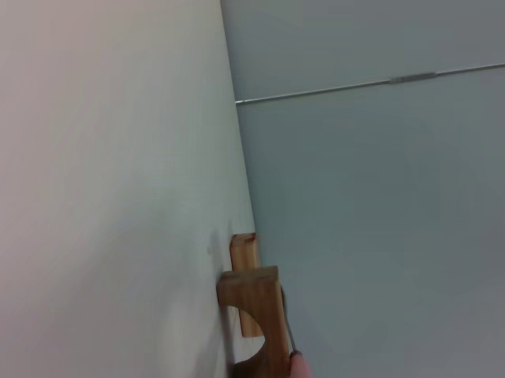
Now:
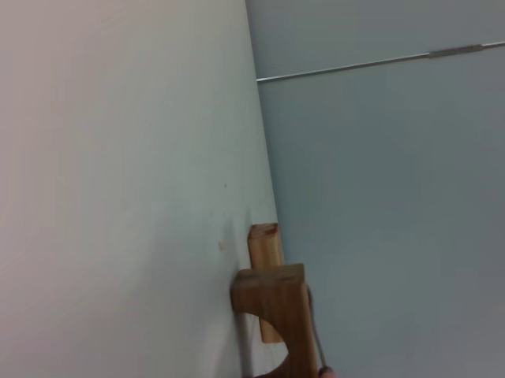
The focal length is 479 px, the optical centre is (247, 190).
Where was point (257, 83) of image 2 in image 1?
[236, 105]
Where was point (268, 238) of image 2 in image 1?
[247, 245]
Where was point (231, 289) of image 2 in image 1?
[217, 286]
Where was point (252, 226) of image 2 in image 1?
[233, 235]
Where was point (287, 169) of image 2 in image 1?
[264, 184]
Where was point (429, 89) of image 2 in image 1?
[391, 112]
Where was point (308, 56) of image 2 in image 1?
[283, 81]
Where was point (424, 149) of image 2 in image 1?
[387, 165]
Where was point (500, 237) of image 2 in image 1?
[456, 245]
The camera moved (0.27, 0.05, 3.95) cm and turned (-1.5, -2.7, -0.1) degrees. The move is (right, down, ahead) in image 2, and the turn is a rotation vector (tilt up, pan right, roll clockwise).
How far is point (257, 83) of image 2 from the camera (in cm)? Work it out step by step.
Same point in image 1: (236, 105)
Lens distortion: small
Corrected for the turn = (236, 105) rotated by (1.5, 2.7, 0.1) degrees = (259, 92)
Parallax in y = 92 - 83 = 9 px, too small to triangulate
Depth: about 48.4 cm
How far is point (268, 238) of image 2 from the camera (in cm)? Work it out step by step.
Same point in image 1: (247, 245)
Lens distortion: small
Corrected for the turn = (247, 245) rotated by (1.5, 2.7, 0.1) degrees = (269, 232)
Parallax in y = 232 - 238 = -6 px, too small to triangulate
Depth: about 25.9 cm
